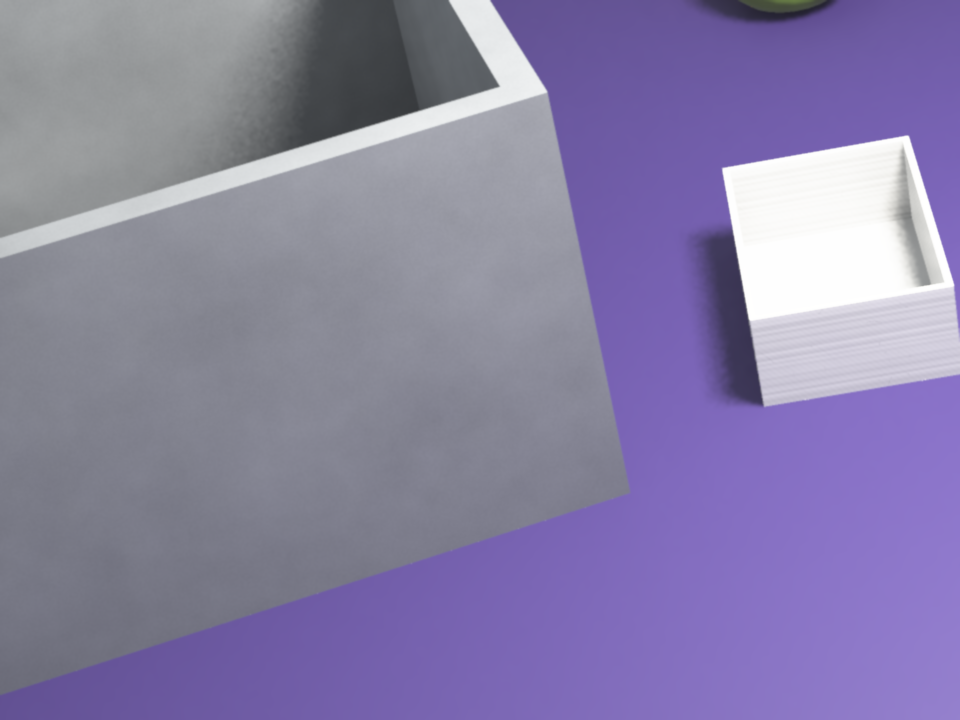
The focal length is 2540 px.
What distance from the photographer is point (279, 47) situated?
3.532 feet

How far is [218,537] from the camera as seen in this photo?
0.895 metres

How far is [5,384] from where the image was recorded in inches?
33.15

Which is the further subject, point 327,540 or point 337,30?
point 337,30

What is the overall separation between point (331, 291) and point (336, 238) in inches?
0.80

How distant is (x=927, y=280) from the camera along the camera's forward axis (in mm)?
999

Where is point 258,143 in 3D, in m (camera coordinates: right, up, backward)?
(-0.096, 0.094, -1.098)

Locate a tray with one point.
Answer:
(840, 254)

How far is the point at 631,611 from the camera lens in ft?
2.878

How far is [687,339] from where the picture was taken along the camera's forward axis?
3.291ft

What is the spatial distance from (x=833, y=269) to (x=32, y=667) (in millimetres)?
353

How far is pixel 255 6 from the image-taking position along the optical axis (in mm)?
1064

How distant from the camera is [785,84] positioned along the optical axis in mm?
1151

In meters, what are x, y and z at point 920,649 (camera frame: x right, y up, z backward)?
(0.145, -0.095, -0.834)

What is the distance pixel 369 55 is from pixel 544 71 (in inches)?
5.54

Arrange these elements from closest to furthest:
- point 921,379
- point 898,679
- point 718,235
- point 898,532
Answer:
point 898,679, point 898,532, point 921,379, point 718,235

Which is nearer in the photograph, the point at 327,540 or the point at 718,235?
the point at 327,540

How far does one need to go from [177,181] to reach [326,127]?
0.225ft
